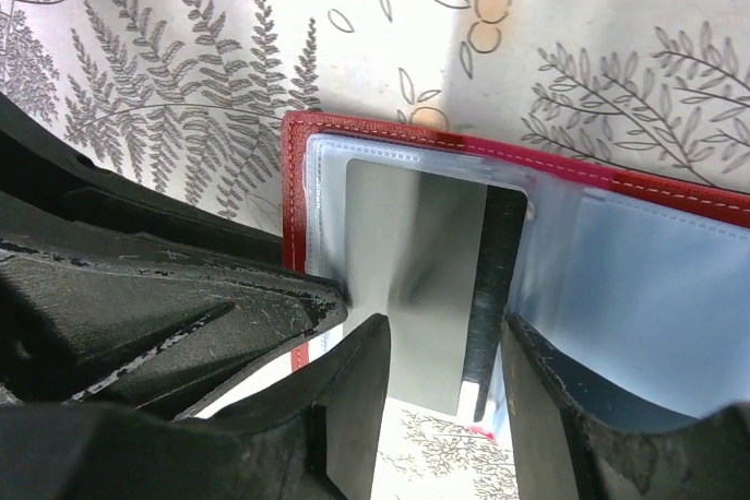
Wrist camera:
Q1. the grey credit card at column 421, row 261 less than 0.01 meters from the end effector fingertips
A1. no

